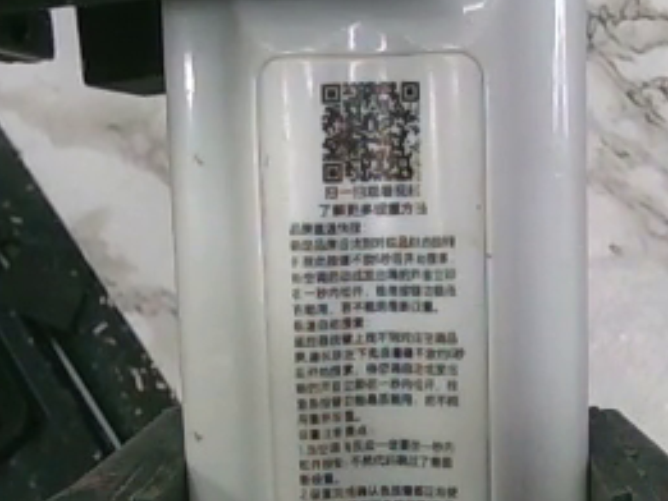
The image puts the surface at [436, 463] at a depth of 10.9 centimetres.
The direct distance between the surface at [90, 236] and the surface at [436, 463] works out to 31.7 centimetres.
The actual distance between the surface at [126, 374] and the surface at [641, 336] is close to 18.9 centimetres.
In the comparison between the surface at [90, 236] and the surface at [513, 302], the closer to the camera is the surface at [513, 302].
